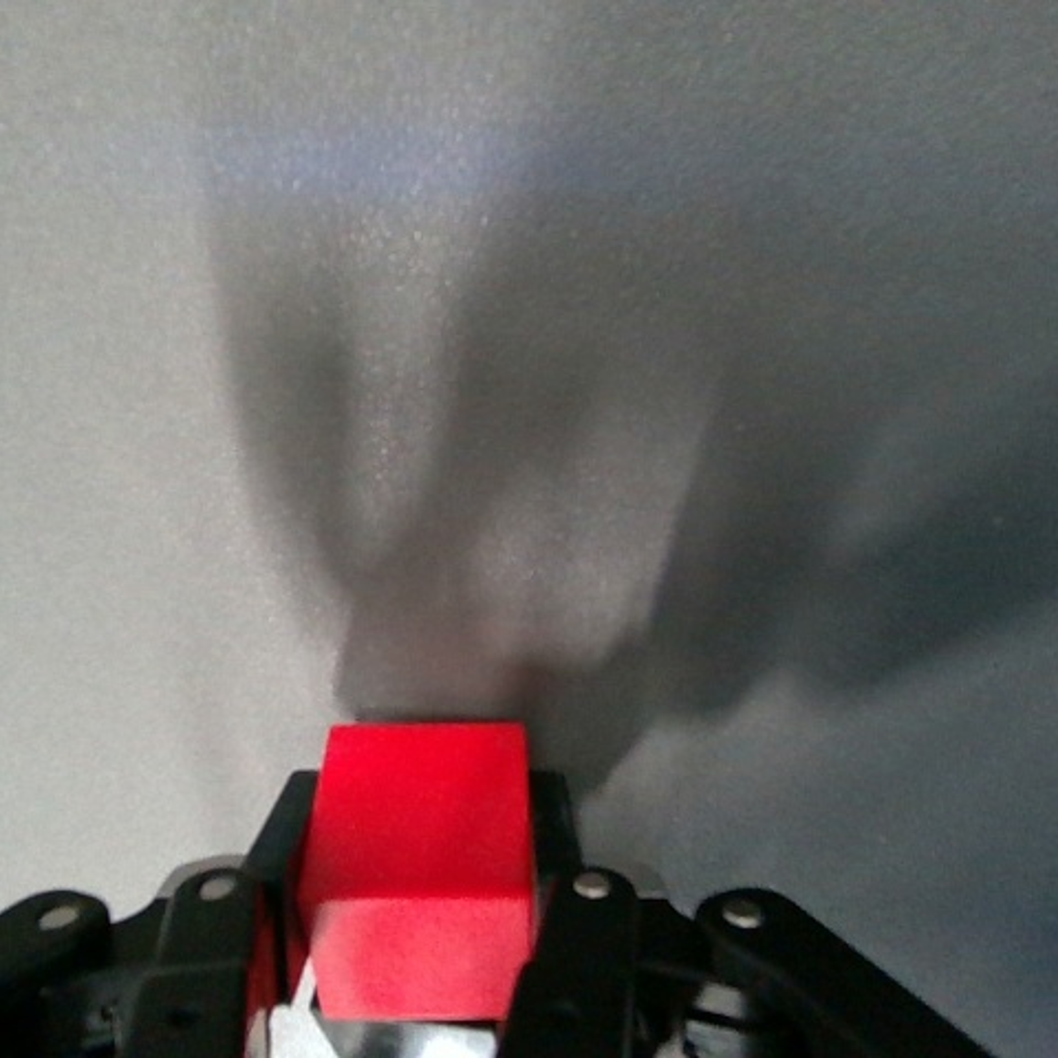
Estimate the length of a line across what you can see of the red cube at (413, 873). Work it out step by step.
Real size ≈ 3.5 cm
Opposite edges: (300, 873), (536, 873)
Size in the image = 536 - 300 = 236 px
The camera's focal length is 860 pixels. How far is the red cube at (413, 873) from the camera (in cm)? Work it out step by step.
Distance from the camera = focal length × real size / size in the image = 860 × 3.5 / 236 = 12.8 cm
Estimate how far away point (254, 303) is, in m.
0.115
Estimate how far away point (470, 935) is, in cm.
12.7
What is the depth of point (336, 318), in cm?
11.4
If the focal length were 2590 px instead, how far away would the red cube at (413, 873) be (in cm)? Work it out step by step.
Distance from the camera = focal length × real size / size in the image = 2590 × 3.5 / 236 = 38.4 cm
